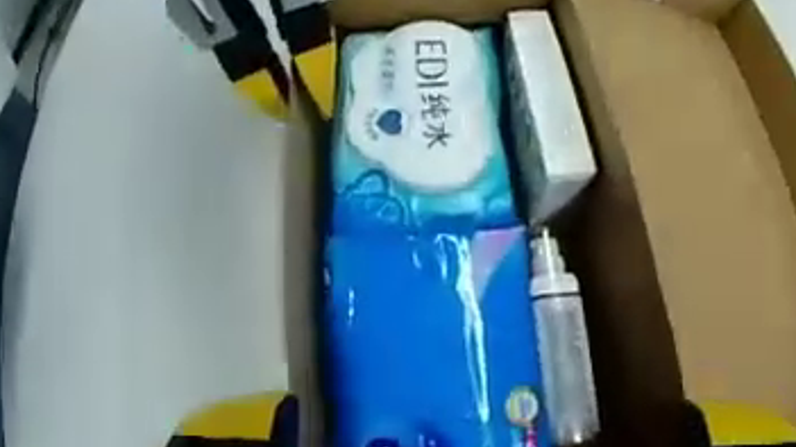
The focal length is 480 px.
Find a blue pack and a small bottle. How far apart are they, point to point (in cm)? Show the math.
Blue pack: at (420, 164), depth: about 23.5 cm
Small bottle: at (565, 364), depth: about 22.7 cm
Offset in the image plane: about 12.4 cm
Depth offset = 23.5 - 22.7 = 0.8 cm
Straight-line distance = sqrt(offset in the image plane^2 + depth offset^2) = sqrt(12.4^2 + 0.8^2) = 12.4 cm
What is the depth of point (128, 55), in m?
0.326
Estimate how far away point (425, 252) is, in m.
0.217
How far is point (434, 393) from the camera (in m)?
0.189
